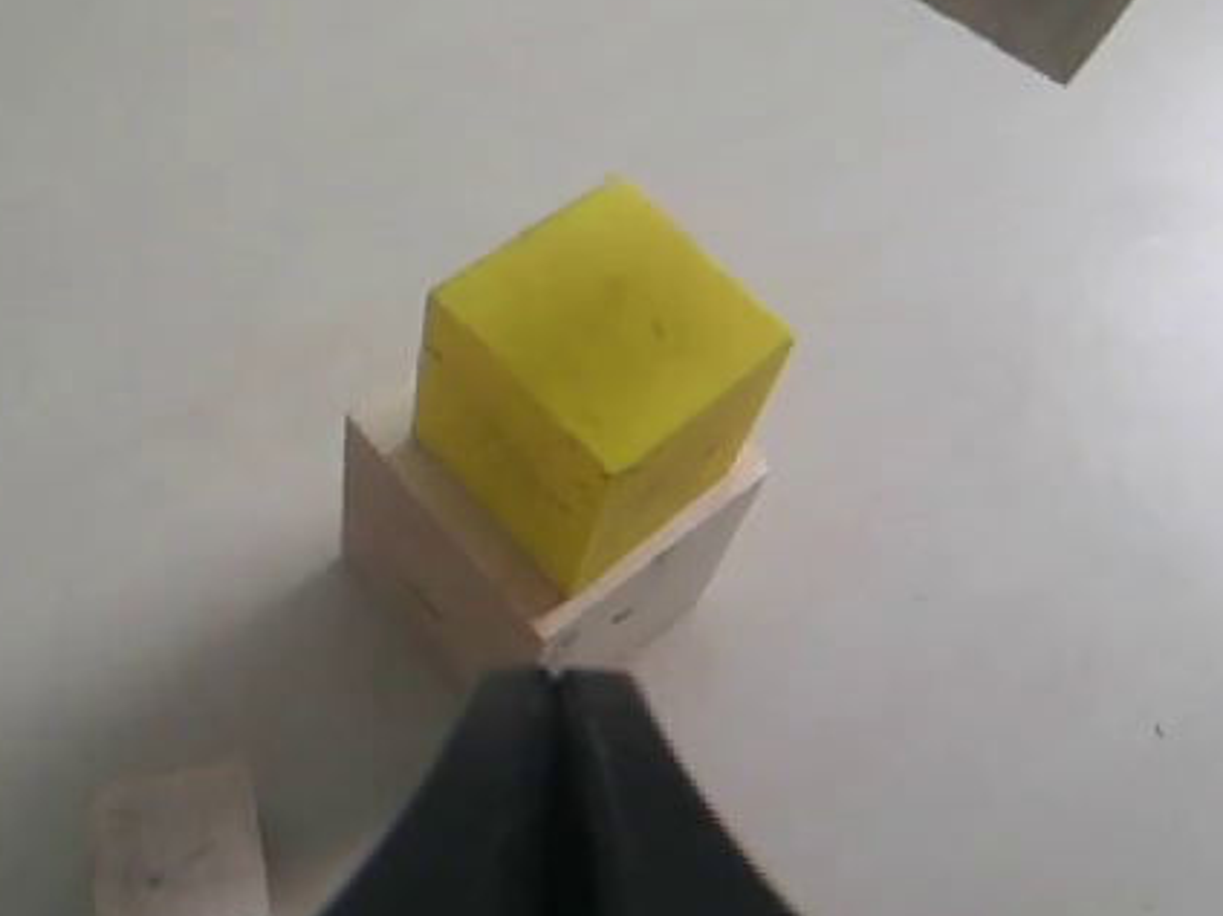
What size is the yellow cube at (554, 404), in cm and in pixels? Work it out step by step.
Physical size ≈ 8.1 cm
Endpoints: (467, 488), (710, 257)
Size in the image = √((710 − 467)² + (488 − 257)²) = 335 px
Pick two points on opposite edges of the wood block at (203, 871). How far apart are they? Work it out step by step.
Physical size ≈ 3.8 cm
Endpoints: (95, 887), (263, 863)
Size in the image = √((263 − 95)² + (887 − 863)²) = 170 px
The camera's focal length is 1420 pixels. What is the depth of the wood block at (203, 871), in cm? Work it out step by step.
Depth = focal length × physical size / size in the image = 1420 × 3.8 / 170 = 31.7 cm
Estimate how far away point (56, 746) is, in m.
0.389
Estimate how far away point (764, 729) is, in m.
0.416
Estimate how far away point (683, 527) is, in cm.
35.7
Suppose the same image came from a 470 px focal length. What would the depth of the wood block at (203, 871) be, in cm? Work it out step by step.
Depth = focal length × physical size / size in the image = 470 × 3.8 / 170 = 10.5 cm
